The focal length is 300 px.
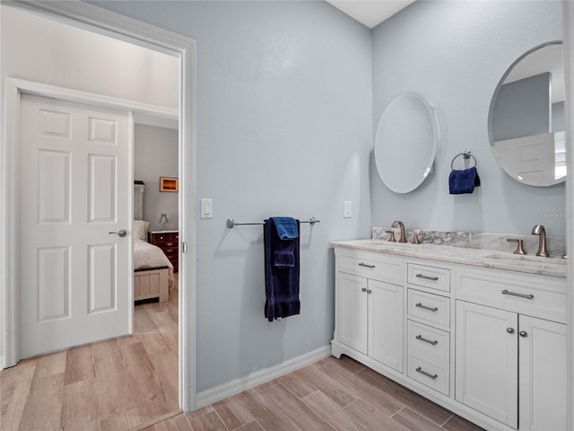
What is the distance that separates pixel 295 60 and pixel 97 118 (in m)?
1.83

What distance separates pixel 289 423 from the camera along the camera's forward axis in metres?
1.64

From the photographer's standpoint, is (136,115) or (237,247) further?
(136,115)

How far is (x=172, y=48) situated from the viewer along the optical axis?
1684 millimetres

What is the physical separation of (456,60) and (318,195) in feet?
4.49

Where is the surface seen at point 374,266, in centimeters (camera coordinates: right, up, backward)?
(61, -35, -207)

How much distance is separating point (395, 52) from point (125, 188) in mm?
2707

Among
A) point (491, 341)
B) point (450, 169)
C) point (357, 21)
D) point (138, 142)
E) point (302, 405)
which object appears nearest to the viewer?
point (491, 341)

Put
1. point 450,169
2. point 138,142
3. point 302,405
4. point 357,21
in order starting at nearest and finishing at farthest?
point 302,405 → point 450,169 → point 357,21 → point 138,142

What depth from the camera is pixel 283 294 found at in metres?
2.04

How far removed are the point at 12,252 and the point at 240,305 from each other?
5.72 ft

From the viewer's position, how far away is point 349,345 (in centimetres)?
226

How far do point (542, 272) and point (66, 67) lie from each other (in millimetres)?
3422

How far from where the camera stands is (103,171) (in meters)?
2.69

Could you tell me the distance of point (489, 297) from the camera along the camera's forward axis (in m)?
1.52

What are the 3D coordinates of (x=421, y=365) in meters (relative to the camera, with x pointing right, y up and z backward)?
(0.81, -0.91, -1.81)

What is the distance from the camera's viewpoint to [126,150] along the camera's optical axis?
2807mm

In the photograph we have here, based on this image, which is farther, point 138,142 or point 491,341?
point 138,142

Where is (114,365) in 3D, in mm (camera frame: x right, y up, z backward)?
(-1307, -1137, -2262)

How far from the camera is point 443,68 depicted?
2215 millimetres

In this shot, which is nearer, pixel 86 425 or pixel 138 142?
pixel 86 425

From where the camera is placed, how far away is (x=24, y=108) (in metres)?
2.31

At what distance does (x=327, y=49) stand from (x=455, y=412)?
102 inches
